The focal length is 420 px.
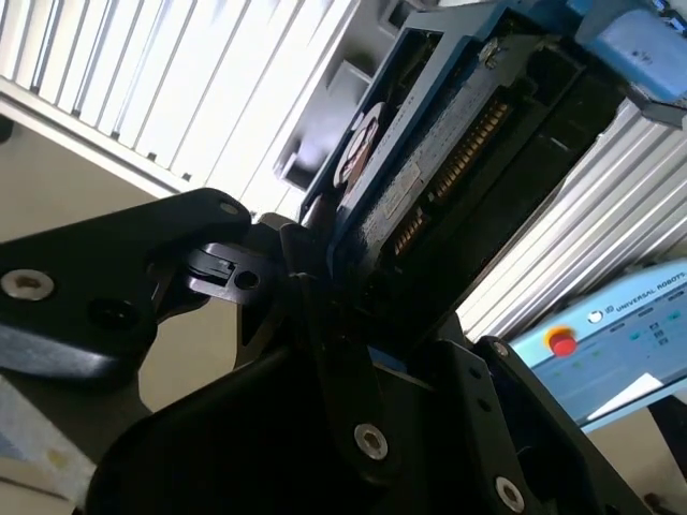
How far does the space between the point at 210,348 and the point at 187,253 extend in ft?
5.07

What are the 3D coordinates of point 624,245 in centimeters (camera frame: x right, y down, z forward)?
(33.3, -1.9, 50.0)

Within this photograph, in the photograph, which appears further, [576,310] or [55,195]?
[55,195]

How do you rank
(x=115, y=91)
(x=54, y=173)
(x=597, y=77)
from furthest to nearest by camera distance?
(x=54, y=173) → (x=115, y=91) → (x=597, y=77)

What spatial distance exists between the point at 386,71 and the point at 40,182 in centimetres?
151.9

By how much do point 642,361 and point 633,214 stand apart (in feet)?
0.68

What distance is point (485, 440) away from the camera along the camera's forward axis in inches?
2.96

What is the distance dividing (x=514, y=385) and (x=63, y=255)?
101mm

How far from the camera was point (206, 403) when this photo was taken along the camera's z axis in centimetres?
6.5

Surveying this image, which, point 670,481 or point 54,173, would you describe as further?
point 670,481

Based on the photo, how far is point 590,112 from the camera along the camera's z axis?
0.259 feet

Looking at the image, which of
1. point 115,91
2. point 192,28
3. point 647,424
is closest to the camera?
point 192,28

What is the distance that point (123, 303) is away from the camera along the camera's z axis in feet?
0.22

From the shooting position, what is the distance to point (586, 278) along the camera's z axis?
524 millimetres

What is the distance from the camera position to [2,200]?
4.431 feet

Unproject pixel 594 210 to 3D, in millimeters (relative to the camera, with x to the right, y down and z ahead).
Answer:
(284, -58, 478)

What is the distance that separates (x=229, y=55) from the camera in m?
0.40

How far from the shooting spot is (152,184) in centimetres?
46.1

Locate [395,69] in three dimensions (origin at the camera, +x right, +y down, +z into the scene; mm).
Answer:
(19, -71, 156)

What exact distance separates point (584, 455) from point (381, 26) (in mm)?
381

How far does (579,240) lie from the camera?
49.8 cm

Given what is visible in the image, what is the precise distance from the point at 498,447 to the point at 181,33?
17.16 inches

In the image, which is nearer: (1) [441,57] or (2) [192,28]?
(1) [441,57]
